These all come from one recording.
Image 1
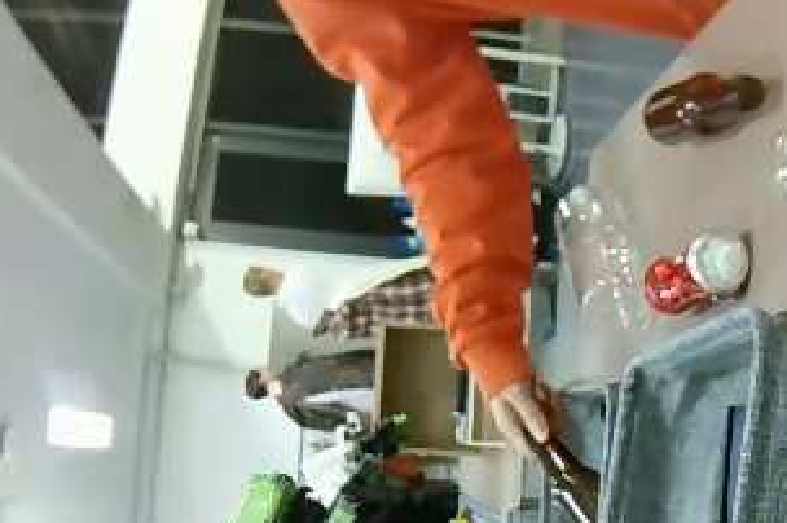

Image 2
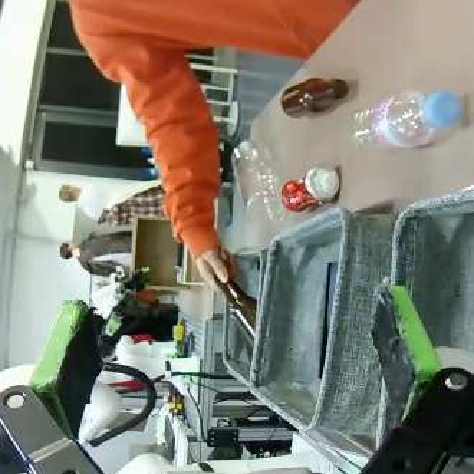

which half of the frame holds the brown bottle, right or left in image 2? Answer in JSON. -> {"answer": "right"}
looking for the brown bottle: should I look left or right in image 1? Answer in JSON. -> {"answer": "right"}
